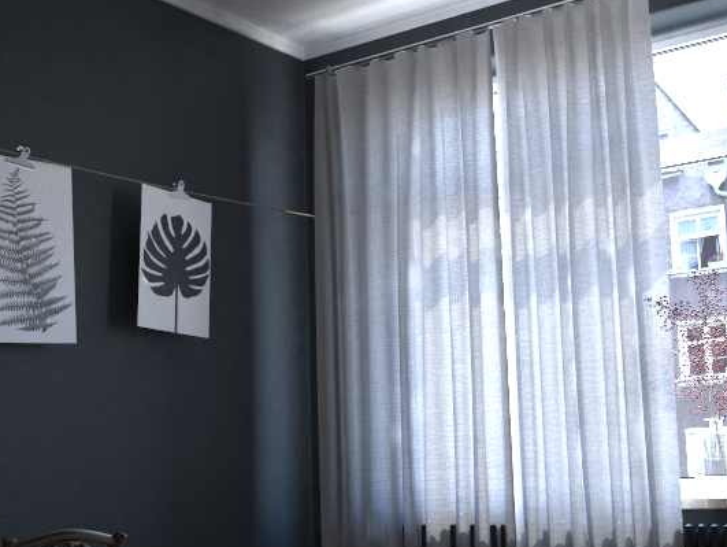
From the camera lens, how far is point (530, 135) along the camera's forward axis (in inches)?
191

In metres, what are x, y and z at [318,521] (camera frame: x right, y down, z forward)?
(-0.21, 1.13, 5.49)

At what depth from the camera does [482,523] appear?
4.78 m

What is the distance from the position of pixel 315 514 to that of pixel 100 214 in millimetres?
1757

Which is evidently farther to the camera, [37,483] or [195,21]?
[195,21]

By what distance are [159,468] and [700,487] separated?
206 centimetres

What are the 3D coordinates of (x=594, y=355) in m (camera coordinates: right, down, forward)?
(0.87, 0.31, 4.62)

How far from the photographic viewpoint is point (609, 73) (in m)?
4.71

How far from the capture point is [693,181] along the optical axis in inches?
193

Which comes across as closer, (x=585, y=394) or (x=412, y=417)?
(x=585, y=394)

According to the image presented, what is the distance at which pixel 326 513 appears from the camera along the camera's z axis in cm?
524

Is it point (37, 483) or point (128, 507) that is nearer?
point (37, 483)

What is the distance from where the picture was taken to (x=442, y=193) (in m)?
5.17

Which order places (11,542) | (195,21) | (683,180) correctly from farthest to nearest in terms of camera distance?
(195,21) > (683,180) > (11,542)

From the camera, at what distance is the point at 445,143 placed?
16.9 feet

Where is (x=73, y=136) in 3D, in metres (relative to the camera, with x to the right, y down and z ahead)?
(-1.11, -0.52, 4.62)

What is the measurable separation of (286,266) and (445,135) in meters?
0.99

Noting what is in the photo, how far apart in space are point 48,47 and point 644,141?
2273 millimetres

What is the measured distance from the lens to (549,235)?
4795 millimetres

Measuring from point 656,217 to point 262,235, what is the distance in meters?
1.79

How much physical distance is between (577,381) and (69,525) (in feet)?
6.43

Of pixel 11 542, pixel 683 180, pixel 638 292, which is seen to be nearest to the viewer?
pixel 11 542

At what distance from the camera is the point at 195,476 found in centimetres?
493
